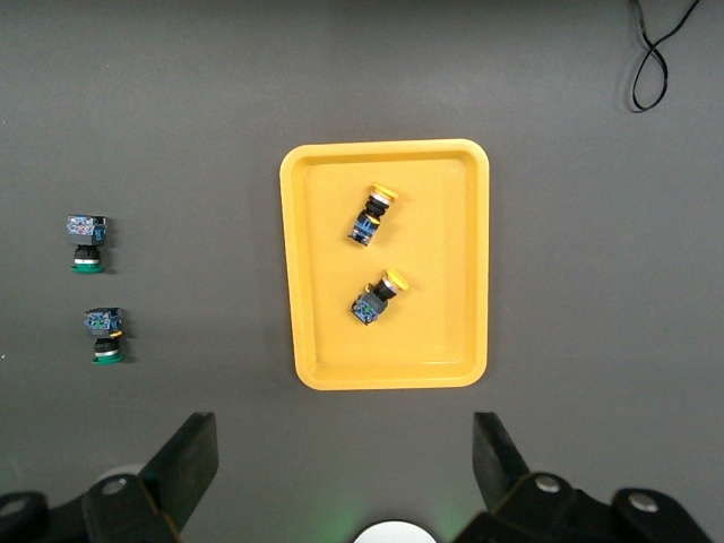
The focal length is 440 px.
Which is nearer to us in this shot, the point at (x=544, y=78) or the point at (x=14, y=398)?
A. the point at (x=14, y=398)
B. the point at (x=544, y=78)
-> B
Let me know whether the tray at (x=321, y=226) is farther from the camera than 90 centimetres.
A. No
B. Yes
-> A
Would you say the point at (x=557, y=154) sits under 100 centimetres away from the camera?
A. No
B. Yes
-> B
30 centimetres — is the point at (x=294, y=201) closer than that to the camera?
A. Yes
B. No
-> B
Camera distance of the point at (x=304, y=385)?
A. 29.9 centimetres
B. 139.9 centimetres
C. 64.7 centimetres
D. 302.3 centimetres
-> C
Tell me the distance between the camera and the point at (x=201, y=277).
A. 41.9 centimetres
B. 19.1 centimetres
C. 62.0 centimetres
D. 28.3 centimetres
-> C
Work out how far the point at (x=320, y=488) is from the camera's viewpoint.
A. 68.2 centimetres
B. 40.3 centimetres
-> A
